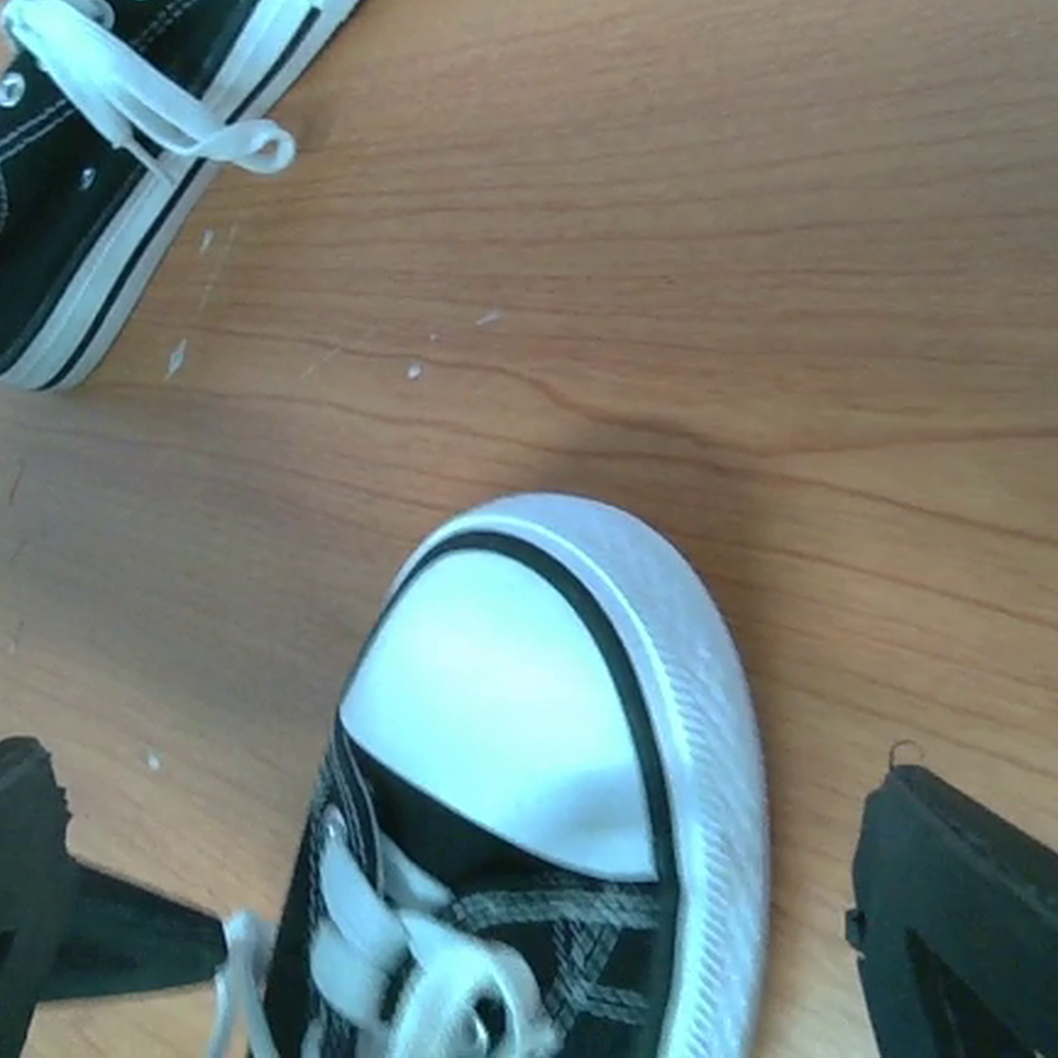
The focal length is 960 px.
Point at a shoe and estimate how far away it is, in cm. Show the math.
Position in the image: (167, 32)
Edges: (8, 37), (262, 172)
Span in the image = sqrt((262 - 8)^2 + (172 - 37)^2) = 288 px
Physical span: about 8.3 cm
Depth = focal length * physical span / span in the image = 960 * 8.3 / 288 = 27.7 cm
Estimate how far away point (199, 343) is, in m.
0.297
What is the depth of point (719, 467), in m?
0.186
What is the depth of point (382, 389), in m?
0.245
